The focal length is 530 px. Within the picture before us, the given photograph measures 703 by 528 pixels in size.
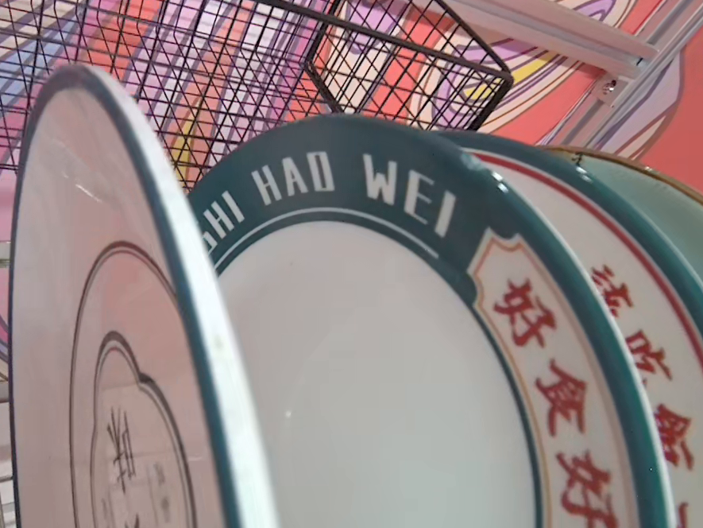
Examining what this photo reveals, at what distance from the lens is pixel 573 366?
12.3cm

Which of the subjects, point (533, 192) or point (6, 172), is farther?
point (6, 172)

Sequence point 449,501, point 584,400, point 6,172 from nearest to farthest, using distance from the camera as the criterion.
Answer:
1. point 584,400
2. point 449,501
3. point 6,172

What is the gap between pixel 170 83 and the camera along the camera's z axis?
0.41 m

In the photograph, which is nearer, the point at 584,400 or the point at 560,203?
the point at 584,400

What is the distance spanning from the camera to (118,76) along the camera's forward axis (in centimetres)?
38.0

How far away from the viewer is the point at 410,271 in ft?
0.52

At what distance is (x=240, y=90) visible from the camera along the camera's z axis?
1.461 feet

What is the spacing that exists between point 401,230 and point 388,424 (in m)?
0.05

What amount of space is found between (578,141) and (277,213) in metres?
0.60

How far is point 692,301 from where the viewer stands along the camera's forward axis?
154mm

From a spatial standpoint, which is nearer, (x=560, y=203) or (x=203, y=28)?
(x=560, y=203)

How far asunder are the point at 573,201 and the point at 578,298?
0.06m

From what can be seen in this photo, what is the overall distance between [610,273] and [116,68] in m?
0.35

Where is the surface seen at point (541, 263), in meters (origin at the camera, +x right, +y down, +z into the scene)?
(0.037, 0.000, 0.127)

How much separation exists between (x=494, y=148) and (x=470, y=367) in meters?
0.07

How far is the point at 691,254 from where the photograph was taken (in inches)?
8.64

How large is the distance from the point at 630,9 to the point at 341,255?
584 mm

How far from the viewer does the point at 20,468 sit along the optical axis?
0.605 ft

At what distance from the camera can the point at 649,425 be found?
0.11 meters

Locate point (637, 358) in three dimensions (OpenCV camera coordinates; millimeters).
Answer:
(73, 24, 168)

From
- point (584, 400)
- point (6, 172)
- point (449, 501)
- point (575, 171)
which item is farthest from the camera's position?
point (6, 172)

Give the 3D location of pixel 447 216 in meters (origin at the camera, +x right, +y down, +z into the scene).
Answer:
(0.022, -0.011, 0.146)
